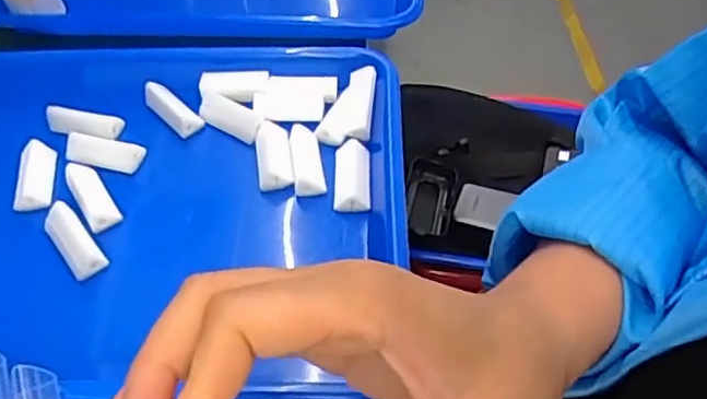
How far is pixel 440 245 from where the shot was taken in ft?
2.226

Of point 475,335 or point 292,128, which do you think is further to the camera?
point 292,128

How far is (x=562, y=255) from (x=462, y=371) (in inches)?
3.72

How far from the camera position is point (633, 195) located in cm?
27.5

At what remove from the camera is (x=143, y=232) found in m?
0.392

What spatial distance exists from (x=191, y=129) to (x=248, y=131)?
0.038 metres

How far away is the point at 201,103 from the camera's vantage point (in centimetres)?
44.7

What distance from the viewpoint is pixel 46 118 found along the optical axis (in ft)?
1.425

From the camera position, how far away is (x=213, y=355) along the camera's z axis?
7.27 inches

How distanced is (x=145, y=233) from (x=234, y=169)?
6.6 cm

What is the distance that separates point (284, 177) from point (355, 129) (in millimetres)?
56

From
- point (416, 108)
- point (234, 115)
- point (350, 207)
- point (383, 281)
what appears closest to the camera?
point (383, 281)

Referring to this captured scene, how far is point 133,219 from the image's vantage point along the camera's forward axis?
395 millimetres

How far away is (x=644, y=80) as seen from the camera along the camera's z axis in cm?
30.6

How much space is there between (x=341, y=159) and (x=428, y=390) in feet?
0.783

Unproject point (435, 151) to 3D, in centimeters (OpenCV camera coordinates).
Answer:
(9.2, -5.4, 75.5)

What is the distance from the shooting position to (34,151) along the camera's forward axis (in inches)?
16.19

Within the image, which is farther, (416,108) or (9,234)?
(416,108)

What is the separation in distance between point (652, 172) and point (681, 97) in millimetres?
39

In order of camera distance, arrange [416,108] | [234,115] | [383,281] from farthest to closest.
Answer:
[416,108], [234,115], [383,281]

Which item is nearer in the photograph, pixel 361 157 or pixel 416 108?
pixel 361 157

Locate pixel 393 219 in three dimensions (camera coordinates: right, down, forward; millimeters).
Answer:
(23, 11, 389)

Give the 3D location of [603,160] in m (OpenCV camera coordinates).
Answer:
(0.112, -0.018, 0.301)
